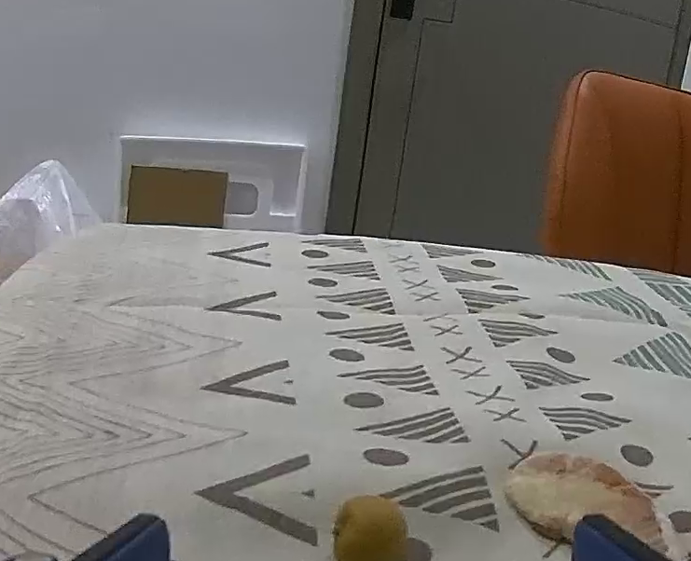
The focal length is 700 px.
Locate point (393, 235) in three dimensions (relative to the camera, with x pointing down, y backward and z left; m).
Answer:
(-0.116, -1.770, -0.123)

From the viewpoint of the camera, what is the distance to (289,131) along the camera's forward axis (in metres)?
1.655

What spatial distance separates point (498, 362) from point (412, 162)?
1.385m

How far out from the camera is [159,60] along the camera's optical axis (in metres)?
1.558

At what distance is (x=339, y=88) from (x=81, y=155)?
0.654 meters

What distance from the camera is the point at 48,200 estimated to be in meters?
1.446

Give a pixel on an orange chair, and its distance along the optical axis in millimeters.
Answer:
(685, 184), 813 millimeters

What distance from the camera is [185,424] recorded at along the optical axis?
0.279m

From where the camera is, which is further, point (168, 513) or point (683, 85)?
point (683, 85)

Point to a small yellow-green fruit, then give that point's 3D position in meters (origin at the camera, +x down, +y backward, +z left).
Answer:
(370, 536), at (0.082, -0.213, -0.008)

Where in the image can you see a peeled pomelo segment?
(587,506)

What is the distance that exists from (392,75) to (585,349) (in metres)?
1.343

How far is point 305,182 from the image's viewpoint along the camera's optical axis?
1.690 meters

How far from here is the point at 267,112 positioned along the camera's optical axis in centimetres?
163.2

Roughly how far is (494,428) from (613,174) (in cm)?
53.6

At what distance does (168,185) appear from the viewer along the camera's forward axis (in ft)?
5.315

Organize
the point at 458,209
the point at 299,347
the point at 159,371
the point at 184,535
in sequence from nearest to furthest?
the point at 184,535 < the point at 159,371 < the point at 299,347 < the point at 458,209

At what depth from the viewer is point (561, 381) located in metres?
0.349

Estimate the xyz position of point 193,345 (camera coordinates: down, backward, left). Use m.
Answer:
(0.032, -0.346, 0.077)

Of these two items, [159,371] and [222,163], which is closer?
[159,371]
